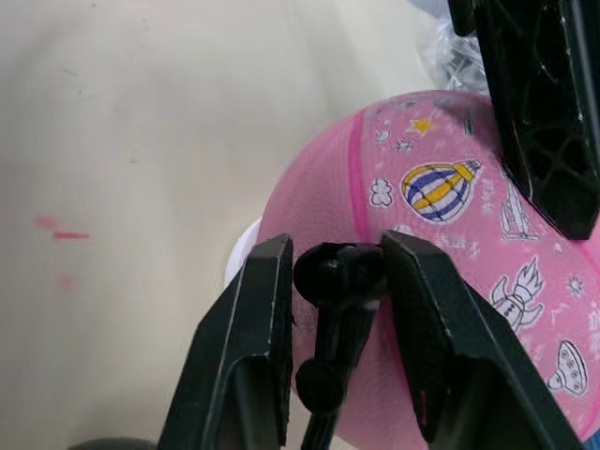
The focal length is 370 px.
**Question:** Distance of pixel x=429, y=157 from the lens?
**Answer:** About 11.3 cm

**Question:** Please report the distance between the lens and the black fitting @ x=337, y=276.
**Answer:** About 8.6 cm

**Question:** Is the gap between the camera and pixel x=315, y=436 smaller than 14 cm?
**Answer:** Yes

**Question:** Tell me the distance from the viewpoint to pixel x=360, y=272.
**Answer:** About 8.8 cm

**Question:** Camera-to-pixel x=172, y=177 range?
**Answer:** About 24.2 cm

